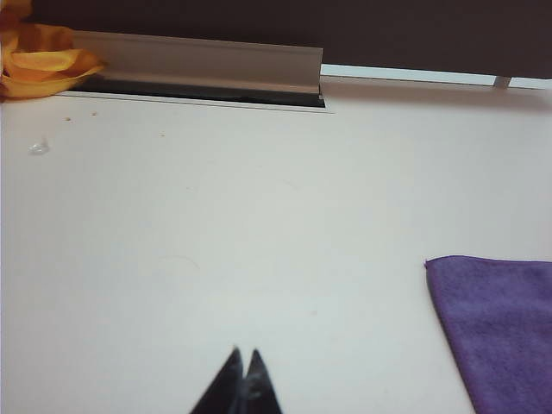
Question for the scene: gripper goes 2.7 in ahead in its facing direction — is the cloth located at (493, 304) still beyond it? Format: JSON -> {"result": true}
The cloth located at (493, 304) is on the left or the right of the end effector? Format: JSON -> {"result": "right"}
